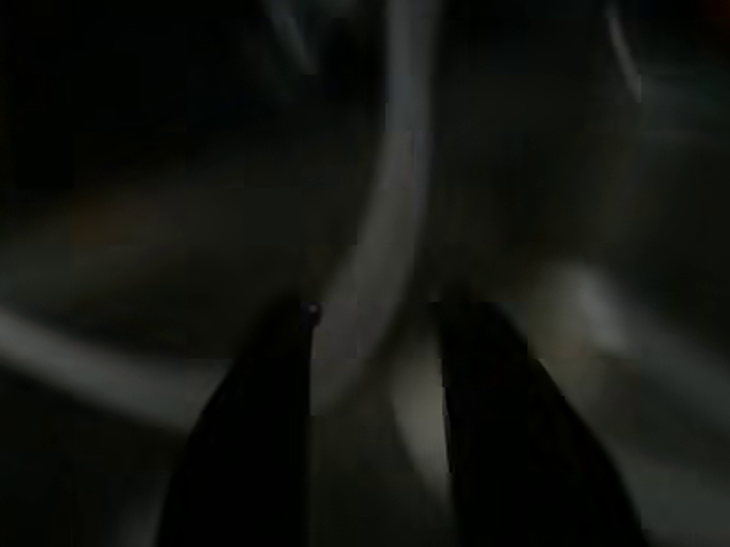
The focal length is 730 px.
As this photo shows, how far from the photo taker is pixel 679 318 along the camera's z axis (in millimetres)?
504

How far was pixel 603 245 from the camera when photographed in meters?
0.512

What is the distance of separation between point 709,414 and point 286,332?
46.2 cm

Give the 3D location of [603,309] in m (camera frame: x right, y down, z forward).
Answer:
(0.167, 0.025, 0.527)

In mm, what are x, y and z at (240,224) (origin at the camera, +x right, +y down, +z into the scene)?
(-59, -23, 331)

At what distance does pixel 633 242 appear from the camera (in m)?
0.505

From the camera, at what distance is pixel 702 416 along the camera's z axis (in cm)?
48.9

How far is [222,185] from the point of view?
329mm

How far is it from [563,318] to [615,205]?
0.087 m

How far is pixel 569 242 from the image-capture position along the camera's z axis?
0.499 m

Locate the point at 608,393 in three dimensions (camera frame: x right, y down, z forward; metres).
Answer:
(0.164, 0.081, 0.510)

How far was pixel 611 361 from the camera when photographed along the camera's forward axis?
523mm

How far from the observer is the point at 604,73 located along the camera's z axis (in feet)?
1.487

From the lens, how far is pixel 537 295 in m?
0.507
